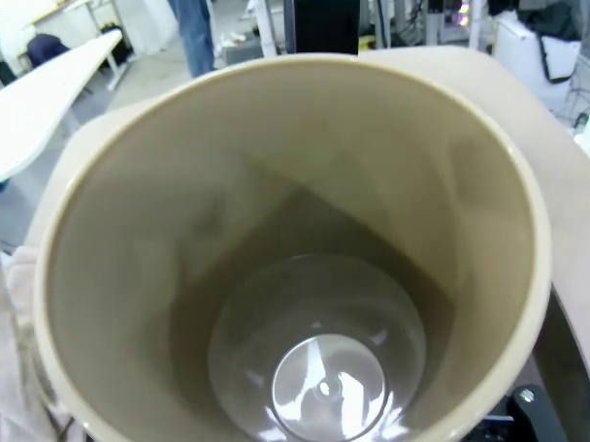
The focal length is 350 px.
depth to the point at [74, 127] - 697 millimeters
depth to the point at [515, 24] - 1398 millimeters
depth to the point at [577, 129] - 468 millimeters
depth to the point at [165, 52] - 3046 millimeters
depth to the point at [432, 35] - 1574 millimeters
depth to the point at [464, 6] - 2138 millimeters
